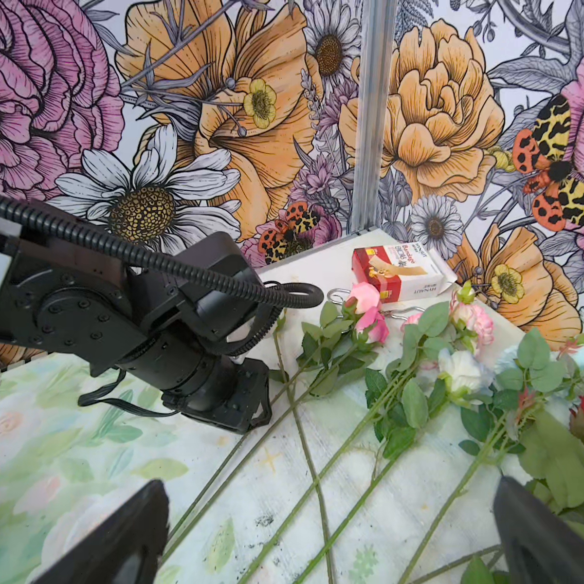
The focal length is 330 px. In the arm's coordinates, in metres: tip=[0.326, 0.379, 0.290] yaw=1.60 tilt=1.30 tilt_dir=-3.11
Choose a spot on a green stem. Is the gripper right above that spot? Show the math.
Green stem: pixel (391, 390)
Going straight down, the gripper lands: below the picture
Error right in the picture ≈ 0.077 m
Error up in the picture ≈ 0.209 m
Picture right, in the arm's axes = (cos(yaw), sin(yaw)) = (cos(1.60), sin(1.60)) = (-0.029, 1.000)
Picture up, in the arm's axes = (-sin(yaw), cos(yaw)) = (-1.000, -0.029)
Move = error right × picture right + error up × picture up = 0.077 × (-0.029, 1.000) + 0.209 × (-1.000, -0.029) = (-0.211, 0.071) m
Target = tip + move = (0.326, 0.379) + (-0.211, 0.071) = (0.115, 0.450) m
Distance to move = √((-0.211)² + 0.071²) = 0.223 m
Lined up (within 0.02 m)? 0.223 ≥ 0.02, so no
